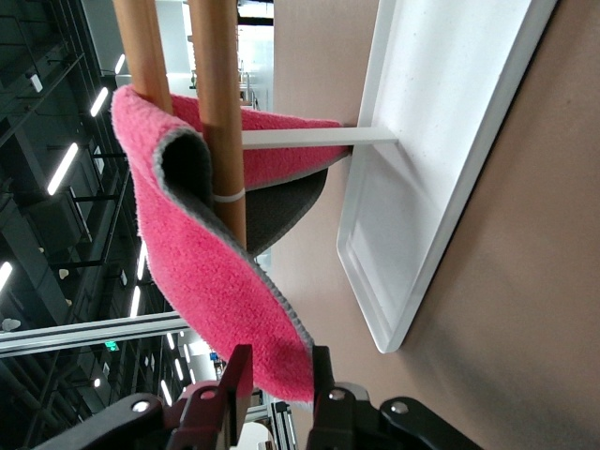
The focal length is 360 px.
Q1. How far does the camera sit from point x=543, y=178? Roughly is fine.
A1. 0.12 m

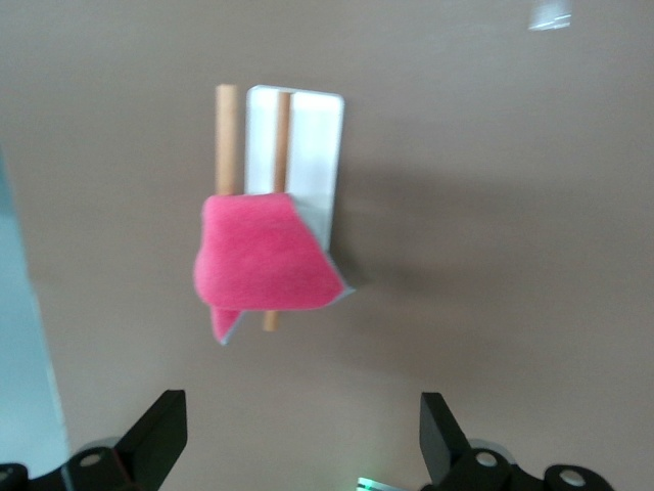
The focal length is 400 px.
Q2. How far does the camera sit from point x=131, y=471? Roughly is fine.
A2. 0.11 m

